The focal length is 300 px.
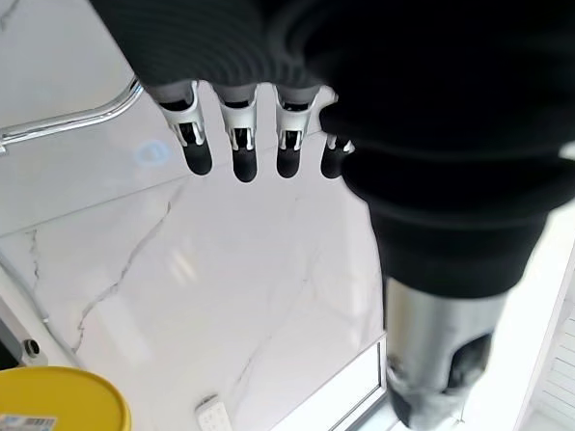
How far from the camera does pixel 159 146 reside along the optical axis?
53.9 cm

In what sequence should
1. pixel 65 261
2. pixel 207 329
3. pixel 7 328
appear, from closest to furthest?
pixel 7 328 < pixel 65 261 < pixel 207 329

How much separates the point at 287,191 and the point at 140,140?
0.33 meters

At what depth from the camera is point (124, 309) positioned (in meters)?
0.57

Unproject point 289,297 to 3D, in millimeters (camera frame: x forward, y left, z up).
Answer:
(815, -4, -227)

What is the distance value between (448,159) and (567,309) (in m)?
2.56

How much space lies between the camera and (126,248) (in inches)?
21.54

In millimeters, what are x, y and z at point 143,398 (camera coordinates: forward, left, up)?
(636, 317, -402)

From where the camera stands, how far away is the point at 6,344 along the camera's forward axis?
347 millimetres

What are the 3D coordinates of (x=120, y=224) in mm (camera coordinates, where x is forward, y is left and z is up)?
(532, 297, -16)

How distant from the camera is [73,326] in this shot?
525 millimetres

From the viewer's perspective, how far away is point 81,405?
0.28 m

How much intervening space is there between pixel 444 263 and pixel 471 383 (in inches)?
1.67

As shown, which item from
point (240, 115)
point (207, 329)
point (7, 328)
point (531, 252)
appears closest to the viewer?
point (531, 252)

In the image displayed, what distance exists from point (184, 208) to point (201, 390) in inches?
18.41

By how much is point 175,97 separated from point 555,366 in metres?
3.19

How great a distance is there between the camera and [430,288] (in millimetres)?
64

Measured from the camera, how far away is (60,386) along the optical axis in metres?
0.29

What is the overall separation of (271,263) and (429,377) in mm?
682

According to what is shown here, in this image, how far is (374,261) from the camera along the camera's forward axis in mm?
994

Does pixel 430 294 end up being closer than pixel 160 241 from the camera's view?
Yes

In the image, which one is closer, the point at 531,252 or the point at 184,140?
the point at 531,252

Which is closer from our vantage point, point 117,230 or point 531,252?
point 531,252
